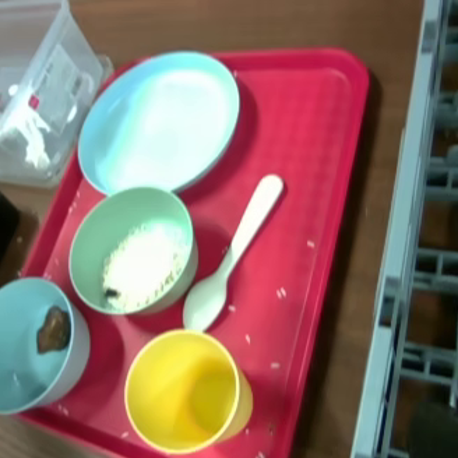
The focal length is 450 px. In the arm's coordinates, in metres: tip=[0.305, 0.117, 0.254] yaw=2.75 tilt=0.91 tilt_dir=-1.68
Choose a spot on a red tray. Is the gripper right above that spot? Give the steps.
Red tray: pixel (302, 85)
Where the gripper would land: (316, 449)
Error right in the picture: about 0.021 m, ignoring height (the point only appears left of the landing spot because of the viewpoint)
Error up in the picture: about 0.329 m
Picture right, in the arm's axes = (cos(yaw), sin(yaw)) = (cos(2.75), sin(2.75)) = (-0.924, 0.382)
Picture up, in the arm's axes = (-sin(yaw), cos(yaw)) = (-0.382, -0.924)
Move = error right * picture right + error up * picture up = 0.021 * (-0.924, 0.382) + 0.329 * (-0.382, -0.924) = (-0.145, -0.296) m
Target = tip + move = (0.305, 0.117) + (-0.145, -0.296) = (0.160, -0.179) m
Distance to move = sqrt((-0.145)^2 + (-0.296)^2) = 0.330 m
Lined up (within 0.02 m)? 0.330 >= 0.02, so no
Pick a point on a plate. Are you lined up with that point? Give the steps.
Plate: pixel (159, 124)
Where the gripper would land: (316, 449)
Error right in the picture: about -0.132 m
Error up in the picture: about 0.323 m
Picture right, in the arm's axes = (cos(yaw), sin(yaw)) = (cos(2.75), sin(2.75)) = (-0.924, 0.382)
Picture up, in the arm's axes = (-sin(yaw), cos(yaw)) = (-0.382, -0.924)
Move = error right * picture right + error up * picture up = -0.132 * (-0.924, 0.382) + 0.323 * (-0.382, -0.924) = (-0.001, -0.349) m
Target = tip + move = (0.305, 0.117) + (-0.001, -0.349) = (0.304, -0.232) m
Distance to move = sqrt((-0.001)^2 + (-0.349)^2) = 0.349 m
Lined up (within 0.02 m)? 0.349 >= 0.02, so no
